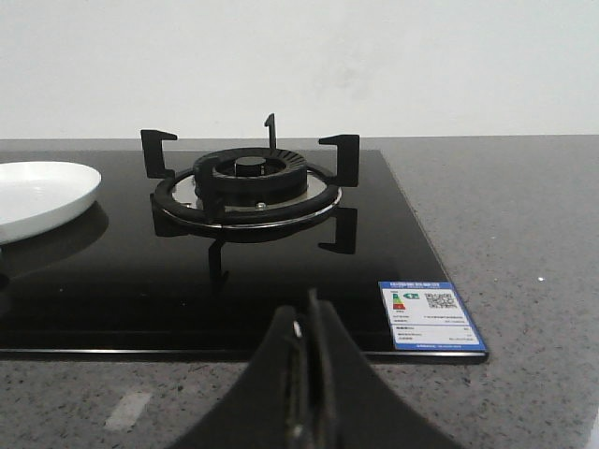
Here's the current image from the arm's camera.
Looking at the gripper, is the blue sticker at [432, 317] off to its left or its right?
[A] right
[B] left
[A]
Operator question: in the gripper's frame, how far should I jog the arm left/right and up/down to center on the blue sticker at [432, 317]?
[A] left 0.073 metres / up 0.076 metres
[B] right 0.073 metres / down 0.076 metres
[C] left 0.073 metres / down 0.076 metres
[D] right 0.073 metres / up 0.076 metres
[B]
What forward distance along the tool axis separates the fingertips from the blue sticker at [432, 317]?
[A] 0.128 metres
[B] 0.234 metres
[A]
